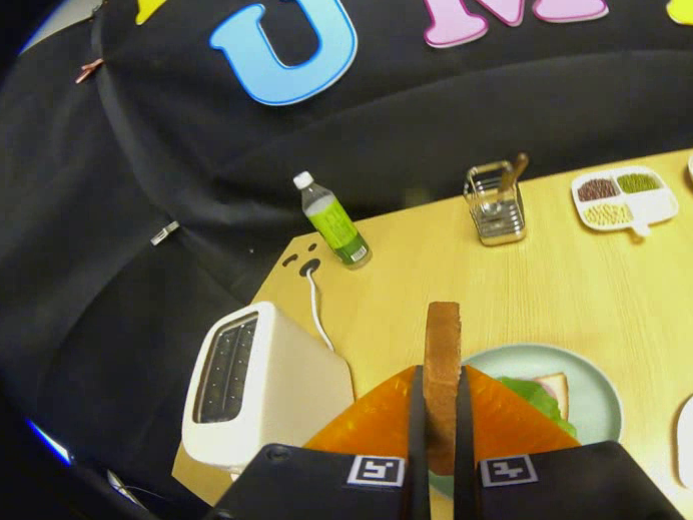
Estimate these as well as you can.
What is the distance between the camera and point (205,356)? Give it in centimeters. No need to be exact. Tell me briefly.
Around 33cm.
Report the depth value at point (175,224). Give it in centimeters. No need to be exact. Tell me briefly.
Somewhere near 95cm.
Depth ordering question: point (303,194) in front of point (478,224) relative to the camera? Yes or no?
no
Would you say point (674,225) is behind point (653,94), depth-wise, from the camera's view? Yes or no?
no
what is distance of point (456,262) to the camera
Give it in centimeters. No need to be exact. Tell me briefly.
48cm, roughly.
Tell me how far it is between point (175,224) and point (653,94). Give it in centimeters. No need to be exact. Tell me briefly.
I'd say 128cm.
